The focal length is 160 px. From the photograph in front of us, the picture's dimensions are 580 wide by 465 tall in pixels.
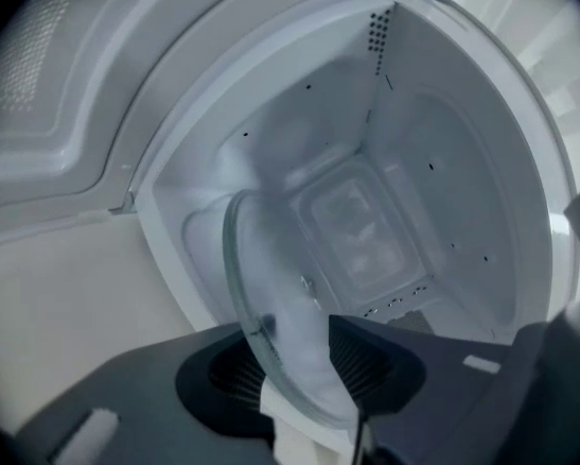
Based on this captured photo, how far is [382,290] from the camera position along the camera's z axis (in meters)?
0.279

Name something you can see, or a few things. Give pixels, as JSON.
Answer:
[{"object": "microwave", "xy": [467, 165]}, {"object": "turntable plate", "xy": [276, 292]}]

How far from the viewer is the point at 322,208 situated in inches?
12.27

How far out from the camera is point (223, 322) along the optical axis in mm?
84

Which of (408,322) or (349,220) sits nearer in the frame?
(408,322)

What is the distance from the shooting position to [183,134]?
0.073 meters

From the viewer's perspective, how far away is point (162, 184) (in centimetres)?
9.1

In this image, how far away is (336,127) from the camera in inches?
6.72

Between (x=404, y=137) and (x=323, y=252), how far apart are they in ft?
0.784

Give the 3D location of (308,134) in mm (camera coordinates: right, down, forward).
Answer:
(19, -112, 167)

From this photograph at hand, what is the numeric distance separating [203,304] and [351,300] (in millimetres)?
302

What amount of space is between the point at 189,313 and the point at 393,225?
32.4 centimetres

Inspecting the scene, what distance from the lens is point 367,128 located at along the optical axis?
17.6cm

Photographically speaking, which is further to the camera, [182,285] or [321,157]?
[321,157]

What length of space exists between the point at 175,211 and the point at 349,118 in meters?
0.189

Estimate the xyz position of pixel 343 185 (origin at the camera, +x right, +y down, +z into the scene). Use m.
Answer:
(0.101, -0.092, 0.292)

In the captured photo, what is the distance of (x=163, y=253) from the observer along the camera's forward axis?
8.8cm

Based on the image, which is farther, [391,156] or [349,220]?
[349,220]
